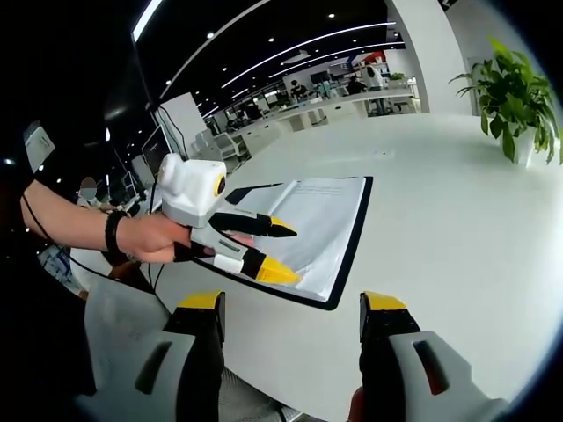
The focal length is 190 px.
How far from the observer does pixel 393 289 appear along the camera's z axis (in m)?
0.188

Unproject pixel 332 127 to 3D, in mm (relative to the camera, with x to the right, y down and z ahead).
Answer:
(244, -498, 948)

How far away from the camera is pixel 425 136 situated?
0.476 meters

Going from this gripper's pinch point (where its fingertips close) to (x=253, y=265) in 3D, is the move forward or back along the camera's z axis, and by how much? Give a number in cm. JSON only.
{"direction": "forward", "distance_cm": 6.7}

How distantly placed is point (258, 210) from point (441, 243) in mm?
398

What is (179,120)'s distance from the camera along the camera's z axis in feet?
11.593

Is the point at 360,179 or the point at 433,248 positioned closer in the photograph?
the point at 433,248

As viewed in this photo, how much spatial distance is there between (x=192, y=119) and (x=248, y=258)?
498.6 centimetres

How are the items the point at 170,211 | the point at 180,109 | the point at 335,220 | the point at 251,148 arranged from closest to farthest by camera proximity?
1. the point at 170,211
2. the point at 335,220
3. the point at 251,148
4. the point at 180,109

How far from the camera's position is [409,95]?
1.556m

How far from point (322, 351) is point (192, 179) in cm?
23.5

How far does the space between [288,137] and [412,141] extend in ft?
2.605

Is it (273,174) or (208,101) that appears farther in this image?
(208,101)

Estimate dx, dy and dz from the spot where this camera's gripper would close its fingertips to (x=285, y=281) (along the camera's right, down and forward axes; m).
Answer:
(-0.008, 0.014, 0.075)

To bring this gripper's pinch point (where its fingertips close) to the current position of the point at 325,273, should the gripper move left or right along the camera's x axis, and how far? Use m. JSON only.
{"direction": "right", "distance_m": 0.044}

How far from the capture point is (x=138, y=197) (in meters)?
1.153

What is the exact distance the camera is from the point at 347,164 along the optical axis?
49.5cm

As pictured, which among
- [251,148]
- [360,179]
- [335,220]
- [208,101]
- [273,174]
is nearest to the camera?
[335,220]

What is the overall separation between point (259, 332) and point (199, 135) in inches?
163.65

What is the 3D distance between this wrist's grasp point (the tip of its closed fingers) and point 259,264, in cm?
7.8

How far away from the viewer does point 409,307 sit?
16.0 cm

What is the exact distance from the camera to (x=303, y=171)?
0.562 m

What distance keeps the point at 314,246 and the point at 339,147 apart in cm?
48.2

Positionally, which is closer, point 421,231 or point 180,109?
point 421,231

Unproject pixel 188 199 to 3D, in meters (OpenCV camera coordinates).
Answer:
(-0.106, -0.017, 0.176)

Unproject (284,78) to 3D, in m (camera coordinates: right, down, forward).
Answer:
(-0.135, -4.253, 4.655)

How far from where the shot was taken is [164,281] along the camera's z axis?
1.222 ft
